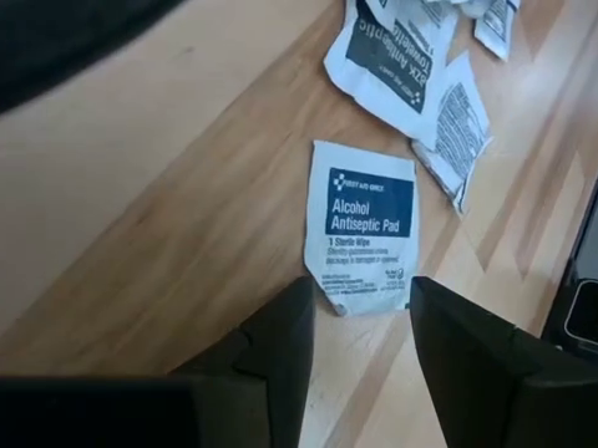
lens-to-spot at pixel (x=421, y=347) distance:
4 inches
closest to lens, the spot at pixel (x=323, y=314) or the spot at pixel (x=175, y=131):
The spot at pixel (x=175, y=131)
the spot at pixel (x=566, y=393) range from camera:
2 inches
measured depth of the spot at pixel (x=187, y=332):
3 inches
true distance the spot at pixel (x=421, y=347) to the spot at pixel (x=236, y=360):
2 inches
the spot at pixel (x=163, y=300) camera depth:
3 inches
